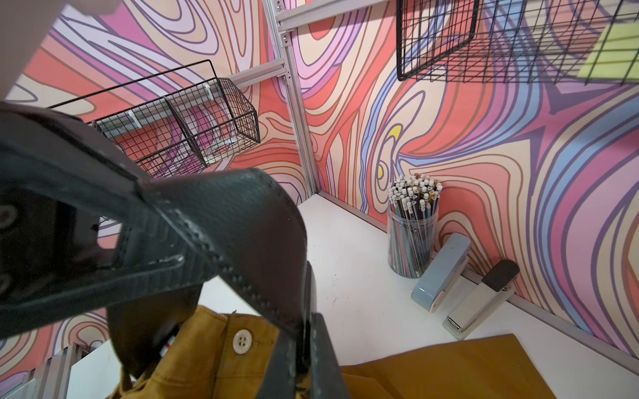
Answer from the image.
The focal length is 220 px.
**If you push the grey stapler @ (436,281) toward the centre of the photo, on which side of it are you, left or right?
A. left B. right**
B

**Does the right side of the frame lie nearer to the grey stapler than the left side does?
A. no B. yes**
B

